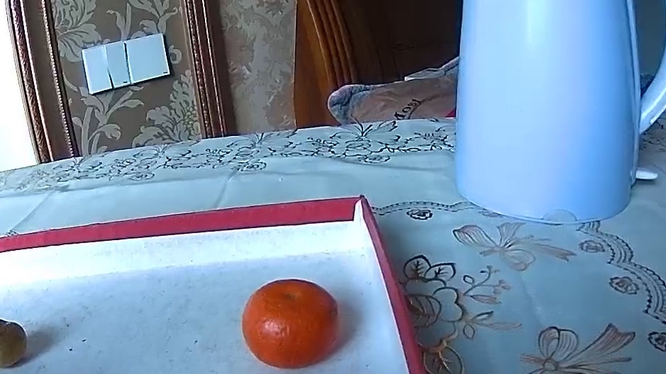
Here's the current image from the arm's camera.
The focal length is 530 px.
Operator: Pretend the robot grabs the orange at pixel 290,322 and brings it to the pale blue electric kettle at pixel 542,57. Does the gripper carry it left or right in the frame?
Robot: Right
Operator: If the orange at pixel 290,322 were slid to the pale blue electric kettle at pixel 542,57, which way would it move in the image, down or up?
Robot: Up
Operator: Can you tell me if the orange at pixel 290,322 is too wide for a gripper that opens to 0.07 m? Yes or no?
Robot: No
